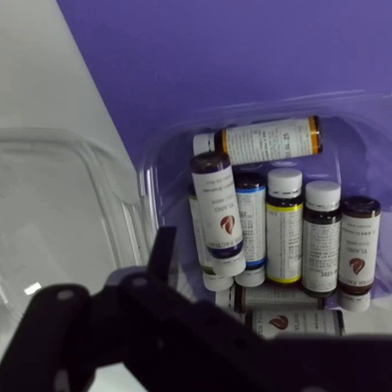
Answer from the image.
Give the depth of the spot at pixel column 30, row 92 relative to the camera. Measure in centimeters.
about 28.9 cm

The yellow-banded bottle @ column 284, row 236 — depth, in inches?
about 10.4 in

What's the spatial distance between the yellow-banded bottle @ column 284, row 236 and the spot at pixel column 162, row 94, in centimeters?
about 12.1 cm

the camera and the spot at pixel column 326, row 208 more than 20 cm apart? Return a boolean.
true

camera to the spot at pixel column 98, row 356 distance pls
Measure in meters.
about 0.115 m

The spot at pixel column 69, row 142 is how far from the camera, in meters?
about 0.298 m

